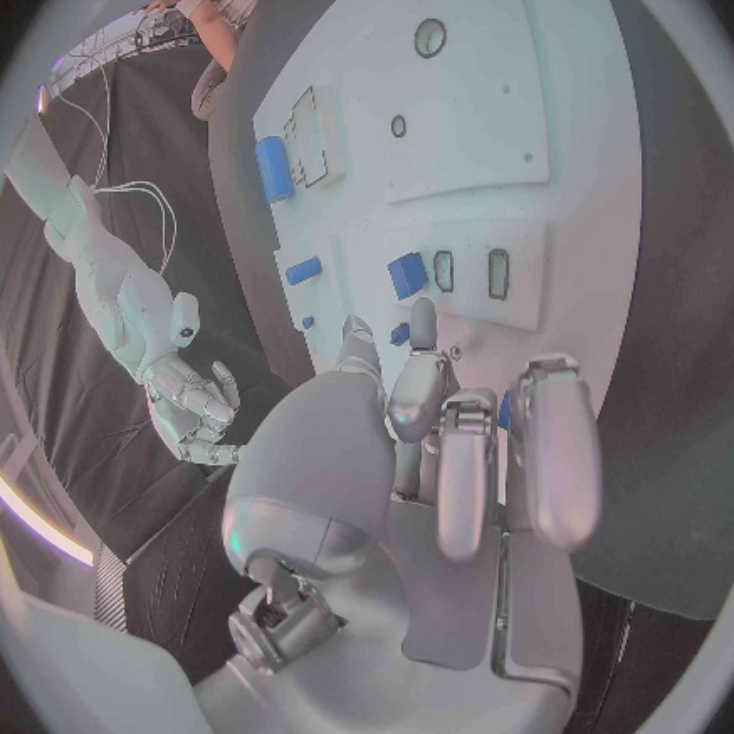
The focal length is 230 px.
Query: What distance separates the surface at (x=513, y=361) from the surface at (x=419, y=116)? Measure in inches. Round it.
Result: It comes to 6 inches.
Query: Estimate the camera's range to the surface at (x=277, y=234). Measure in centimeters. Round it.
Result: I'd estimate 29 centimeters.
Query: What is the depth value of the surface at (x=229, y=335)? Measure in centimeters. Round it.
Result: 108 centimeters.
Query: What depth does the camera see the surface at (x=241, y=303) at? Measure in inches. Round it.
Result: Estimated at 41 inches.
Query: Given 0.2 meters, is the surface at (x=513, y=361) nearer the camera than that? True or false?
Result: true
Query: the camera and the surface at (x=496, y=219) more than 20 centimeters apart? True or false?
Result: false
